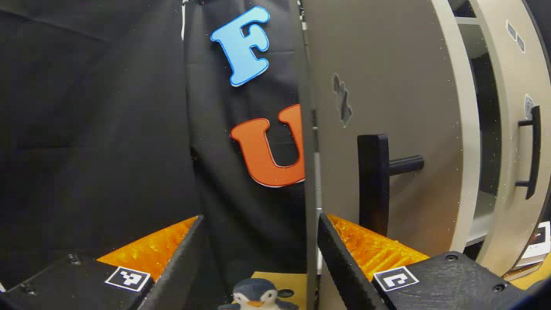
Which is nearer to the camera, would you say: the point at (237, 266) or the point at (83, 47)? The point at (83, 47).
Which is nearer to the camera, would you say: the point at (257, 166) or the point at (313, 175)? The point at (313, 175).
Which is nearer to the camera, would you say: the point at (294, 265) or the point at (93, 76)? The point at (93, 76).
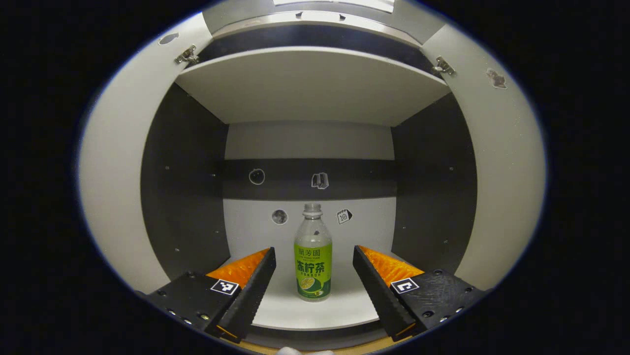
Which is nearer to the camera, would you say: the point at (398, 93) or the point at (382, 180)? The point at (398, 93).
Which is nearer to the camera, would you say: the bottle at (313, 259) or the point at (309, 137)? The bottle at (313, 259).
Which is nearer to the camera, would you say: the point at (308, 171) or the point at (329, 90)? The point at (329, 90).
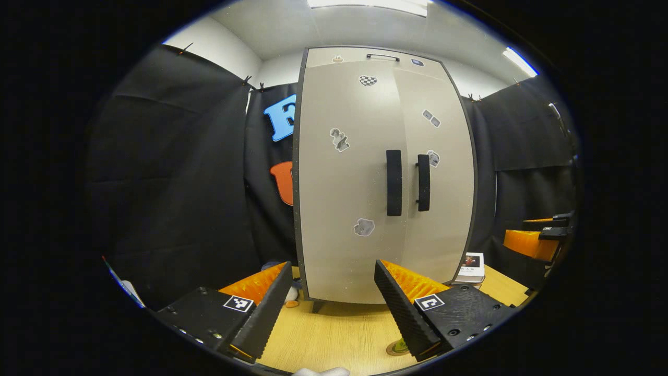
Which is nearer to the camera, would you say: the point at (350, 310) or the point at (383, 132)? The point at (383, 132).
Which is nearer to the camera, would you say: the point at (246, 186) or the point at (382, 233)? The point at (382, 233).
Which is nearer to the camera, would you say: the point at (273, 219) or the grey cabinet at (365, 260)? The grey cabinet at (365, 260).
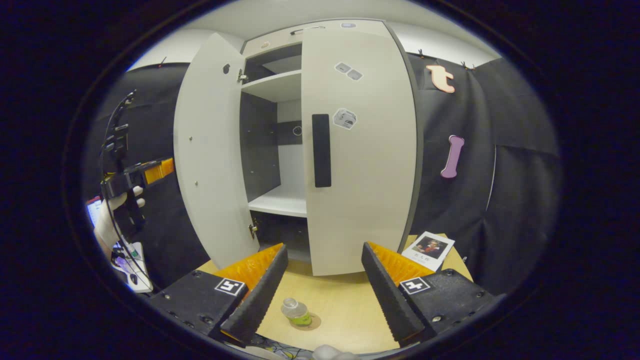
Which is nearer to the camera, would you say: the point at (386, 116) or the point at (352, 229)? The point at (386, 116).
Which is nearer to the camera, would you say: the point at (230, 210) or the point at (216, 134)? The point at (216, 134).
